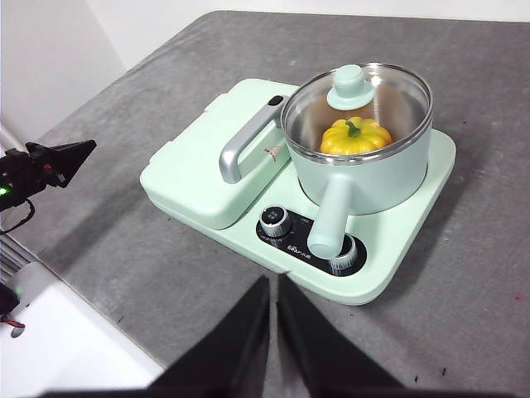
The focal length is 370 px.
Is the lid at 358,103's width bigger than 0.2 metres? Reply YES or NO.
NO.

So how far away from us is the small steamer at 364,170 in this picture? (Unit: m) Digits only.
0.361

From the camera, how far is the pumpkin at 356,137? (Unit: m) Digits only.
0.419

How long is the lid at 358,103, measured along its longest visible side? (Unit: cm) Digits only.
15.2

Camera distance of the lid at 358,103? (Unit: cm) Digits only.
37.5

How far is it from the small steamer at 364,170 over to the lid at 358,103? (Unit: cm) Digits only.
7.0

